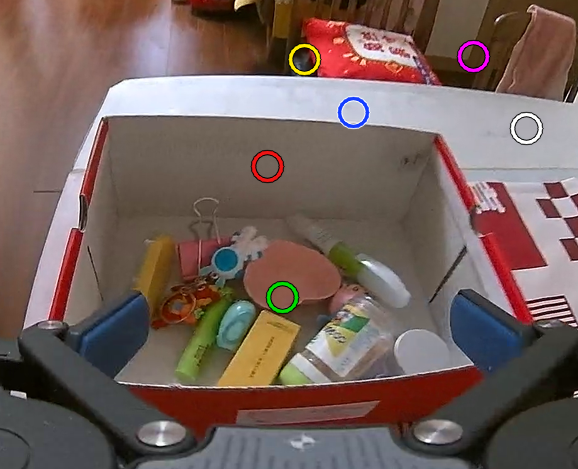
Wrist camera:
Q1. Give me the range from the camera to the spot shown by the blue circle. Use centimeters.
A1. 57.7 cm

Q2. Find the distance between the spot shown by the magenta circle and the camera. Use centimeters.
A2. 230.5 cm

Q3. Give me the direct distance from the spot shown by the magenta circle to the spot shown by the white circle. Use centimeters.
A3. 197.4 cm

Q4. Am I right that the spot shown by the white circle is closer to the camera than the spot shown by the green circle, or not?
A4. Nope

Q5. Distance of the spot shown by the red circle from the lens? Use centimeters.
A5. 38.8 cm

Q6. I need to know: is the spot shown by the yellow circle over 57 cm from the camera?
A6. Yep

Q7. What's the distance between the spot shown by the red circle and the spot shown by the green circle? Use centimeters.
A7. 11.1 cm

